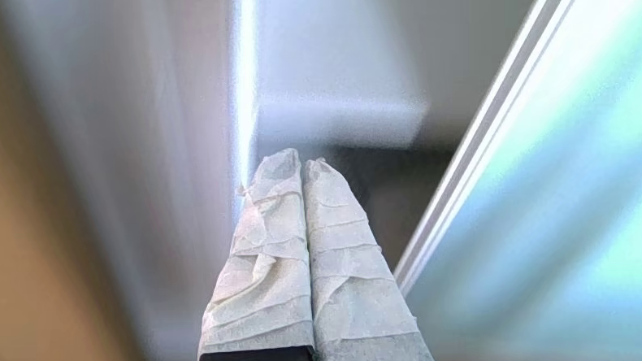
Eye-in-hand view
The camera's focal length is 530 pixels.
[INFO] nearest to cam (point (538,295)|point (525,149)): point (525,149)
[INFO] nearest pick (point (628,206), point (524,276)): point (628,206)
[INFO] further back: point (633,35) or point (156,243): point (156,243)
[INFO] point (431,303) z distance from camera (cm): 77.0
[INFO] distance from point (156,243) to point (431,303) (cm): 40.4
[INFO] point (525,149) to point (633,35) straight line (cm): 13.0
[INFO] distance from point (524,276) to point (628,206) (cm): 15.8
